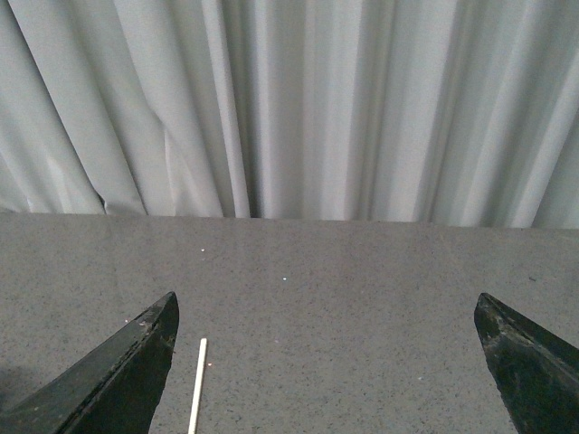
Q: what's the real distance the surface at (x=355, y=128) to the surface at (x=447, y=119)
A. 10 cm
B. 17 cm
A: B. 17 cm
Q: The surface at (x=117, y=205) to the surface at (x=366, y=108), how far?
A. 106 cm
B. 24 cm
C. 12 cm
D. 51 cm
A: D. 51 cm
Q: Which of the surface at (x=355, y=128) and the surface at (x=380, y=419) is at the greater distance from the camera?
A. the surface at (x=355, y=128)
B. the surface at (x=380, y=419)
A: A. the surface at (x=355, y=128)
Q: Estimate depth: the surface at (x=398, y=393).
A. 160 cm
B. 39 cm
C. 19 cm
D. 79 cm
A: B. 39 cm
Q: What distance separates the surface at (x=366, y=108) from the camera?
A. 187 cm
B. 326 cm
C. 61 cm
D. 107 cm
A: C. 61 cm
